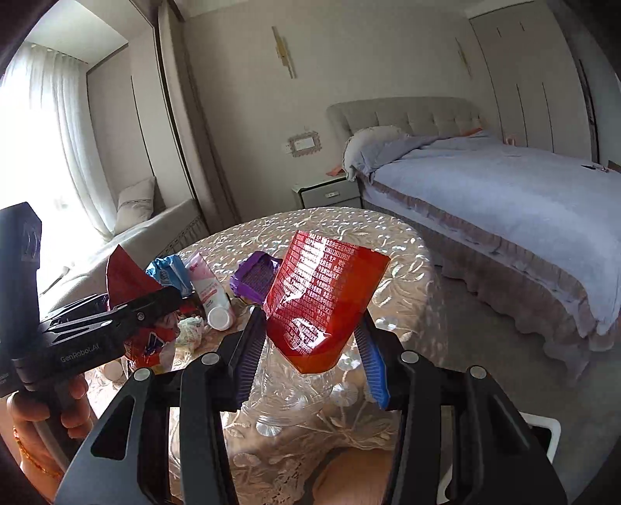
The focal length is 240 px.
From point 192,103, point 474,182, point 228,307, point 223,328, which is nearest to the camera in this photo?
point 223,328

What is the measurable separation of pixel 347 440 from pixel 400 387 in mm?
159

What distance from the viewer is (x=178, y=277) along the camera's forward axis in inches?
12.75

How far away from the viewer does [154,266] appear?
0.999ft

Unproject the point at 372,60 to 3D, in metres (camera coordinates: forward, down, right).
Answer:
(1.682, -1.889, 0.603)

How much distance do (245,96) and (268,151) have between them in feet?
1.810

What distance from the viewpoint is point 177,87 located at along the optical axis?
3.774ft

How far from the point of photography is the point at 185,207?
133.8 cm

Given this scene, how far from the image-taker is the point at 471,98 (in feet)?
6.383

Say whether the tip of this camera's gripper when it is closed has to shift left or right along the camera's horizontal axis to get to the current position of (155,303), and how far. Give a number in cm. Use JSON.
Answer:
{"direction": "left", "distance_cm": 10.3}

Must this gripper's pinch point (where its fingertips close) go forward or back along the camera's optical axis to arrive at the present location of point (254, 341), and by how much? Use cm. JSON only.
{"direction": "back", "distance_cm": 3.8}

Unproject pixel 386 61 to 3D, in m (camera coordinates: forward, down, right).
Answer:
(1.700, -1.923, 0.765)

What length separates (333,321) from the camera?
0.301 feet

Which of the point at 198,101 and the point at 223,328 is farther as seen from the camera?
the point at 198,101

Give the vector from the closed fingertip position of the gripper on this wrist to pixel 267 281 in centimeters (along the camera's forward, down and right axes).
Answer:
(19.1, 0.0, -5.8)

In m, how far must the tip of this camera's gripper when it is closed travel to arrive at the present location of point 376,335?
0.048

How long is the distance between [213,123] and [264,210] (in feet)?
2.994

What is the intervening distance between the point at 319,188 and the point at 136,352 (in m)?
1.684

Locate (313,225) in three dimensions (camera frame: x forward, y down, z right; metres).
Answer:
(0.599, -0.075, 0.010)

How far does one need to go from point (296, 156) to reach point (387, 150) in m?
0.791

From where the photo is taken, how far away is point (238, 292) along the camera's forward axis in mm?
307

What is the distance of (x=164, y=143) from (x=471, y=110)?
311.8cm

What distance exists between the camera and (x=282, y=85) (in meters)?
1.676

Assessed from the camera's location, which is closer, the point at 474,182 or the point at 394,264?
the point at 394,264

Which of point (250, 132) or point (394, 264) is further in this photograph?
point (250, 132)

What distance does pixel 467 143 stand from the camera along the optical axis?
161.5 cm

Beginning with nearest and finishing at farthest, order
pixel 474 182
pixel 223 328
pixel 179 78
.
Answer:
pixel 223 328 < pixel 474 182 < pixel 179 78
